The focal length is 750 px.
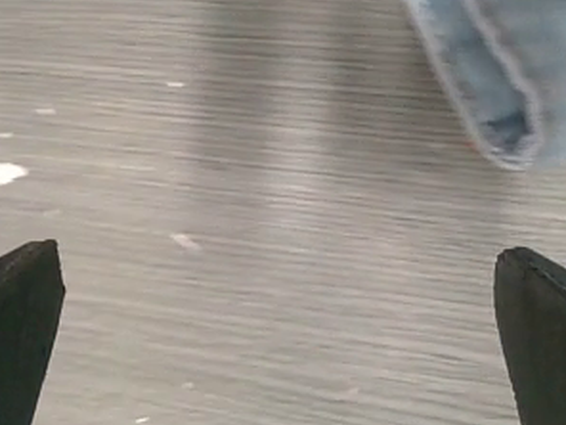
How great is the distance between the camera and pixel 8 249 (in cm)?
25.5

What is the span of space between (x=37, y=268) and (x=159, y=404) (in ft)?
0.447

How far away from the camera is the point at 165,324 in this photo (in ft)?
0.822

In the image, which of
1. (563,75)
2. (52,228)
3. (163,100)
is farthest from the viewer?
(52,228)

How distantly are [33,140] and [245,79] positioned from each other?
0.074m

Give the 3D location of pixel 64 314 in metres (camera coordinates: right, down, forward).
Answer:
(-0.075, 0.035, 0.258)

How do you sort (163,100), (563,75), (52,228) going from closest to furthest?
(563,75), (163,100), (52,228)

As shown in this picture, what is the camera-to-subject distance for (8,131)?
241 mm

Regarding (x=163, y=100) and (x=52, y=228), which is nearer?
(x=163, y=100)

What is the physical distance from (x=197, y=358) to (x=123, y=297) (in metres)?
0.032

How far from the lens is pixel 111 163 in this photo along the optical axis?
0.236 meters

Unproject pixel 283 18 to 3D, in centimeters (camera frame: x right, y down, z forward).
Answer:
(0.0, -5.5, 20.9)

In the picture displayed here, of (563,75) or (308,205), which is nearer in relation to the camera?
(563,75)

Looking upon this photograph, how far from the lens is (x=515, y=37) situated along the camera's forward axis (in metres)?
0.165

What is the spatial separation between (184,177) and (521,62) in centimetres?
11.0

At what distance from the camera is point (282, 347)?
0.799 feet

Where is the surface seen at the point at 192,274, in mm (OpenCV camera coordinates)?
(-29, 20, 242)

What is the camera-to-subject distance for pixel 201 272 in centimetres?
24.1

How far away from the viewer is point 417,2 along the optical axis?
0.592 feet

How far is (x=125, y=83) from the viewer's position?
226mm

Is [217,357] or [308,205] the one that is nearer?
[308,205]

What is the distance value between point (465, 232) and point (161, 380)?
0.114 m
